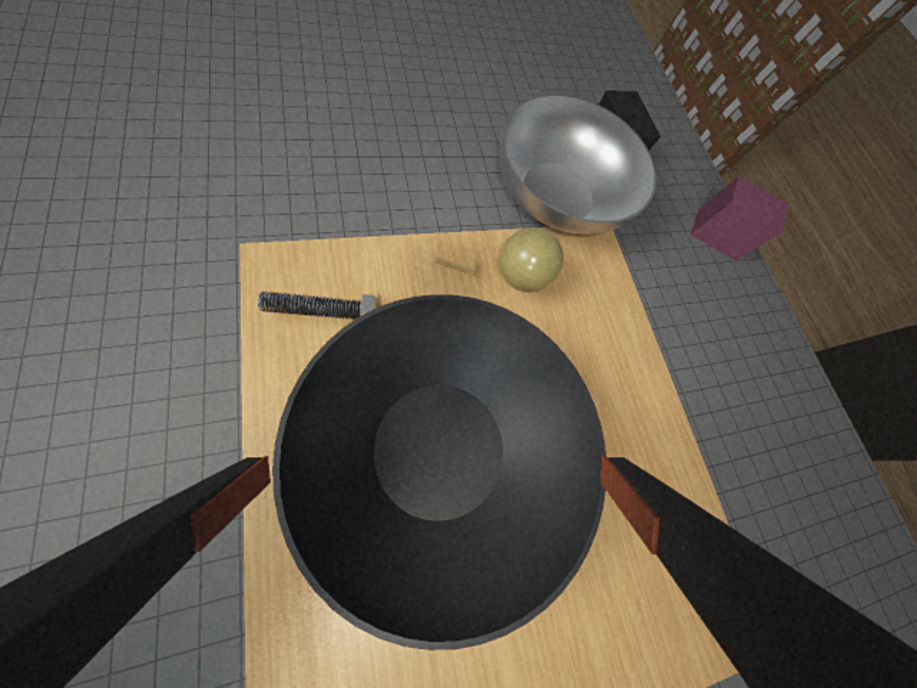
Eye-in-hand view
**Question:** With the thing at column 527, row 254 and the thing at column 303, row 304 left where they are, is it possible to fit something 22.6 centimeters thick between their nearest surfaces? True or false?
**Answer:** false

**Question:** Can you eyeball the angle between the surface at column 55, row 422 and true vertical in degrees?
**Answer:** approx. 90°

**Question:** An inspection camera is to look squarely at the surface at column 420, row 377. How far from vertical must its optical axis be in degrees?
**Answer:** approx. 42°

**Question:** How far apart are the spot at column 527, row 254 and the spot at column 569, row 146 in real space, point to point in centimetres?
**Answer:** approx. 22.6 centimeters

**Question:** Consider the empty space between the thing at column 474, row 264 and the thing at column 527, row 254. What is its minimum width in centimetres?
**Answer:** approx. 2.5 centimeters

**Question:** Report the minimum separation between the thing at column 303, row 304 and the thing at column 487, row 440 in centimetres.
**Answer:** approx. 3.2 centimeters

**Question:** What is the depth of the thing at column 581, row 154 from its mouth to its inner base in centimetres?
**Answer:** approx. 5.7 centimeters

